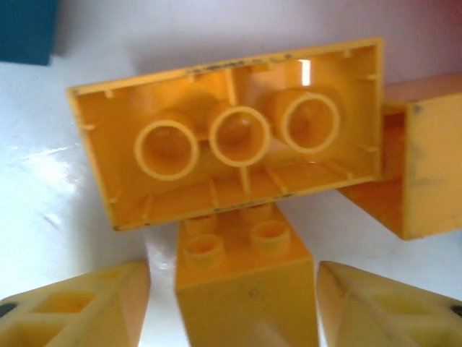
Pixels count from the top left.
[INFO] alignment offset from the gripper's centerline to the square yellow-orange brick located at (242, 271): 2 millimeters right and 25 millimeters up.
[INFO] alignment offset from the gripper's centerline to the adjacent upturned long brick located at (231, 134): 1 millimeter left and 49 millimeters up.
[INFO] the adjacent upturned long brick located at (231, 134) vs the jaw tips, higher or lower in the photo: Higher.
